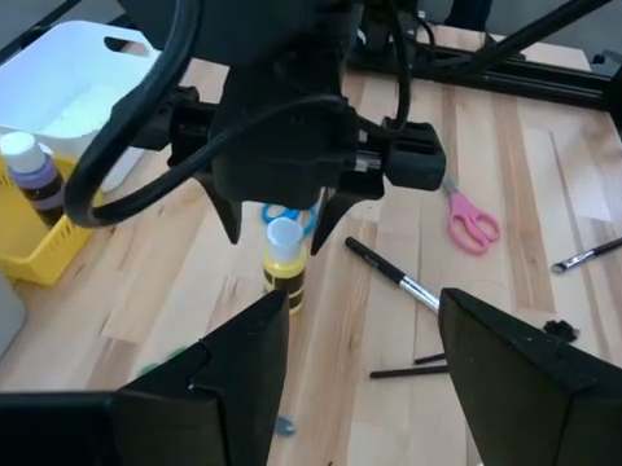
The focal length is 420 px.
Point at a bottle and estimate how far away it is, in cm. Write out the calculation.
Position in the image: (33, 168)
Endpoints: (19, 187), (53, 162)
Apparent span = √((53 − 19)² + (187 − 162)²) = 42 px
Physical span ≈ 3.4 cm
Depth = focal length × physical span ÷ apparent span = 420 × 3.4 ÷ 42 = 34.0 cm
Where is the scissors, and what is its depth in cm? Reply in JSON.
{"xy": [467, 215], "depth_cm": 45.3}
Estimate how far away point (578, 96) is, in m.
0.608
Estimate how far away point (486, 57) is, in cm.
59.6
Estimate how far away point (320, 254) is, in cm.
41.1
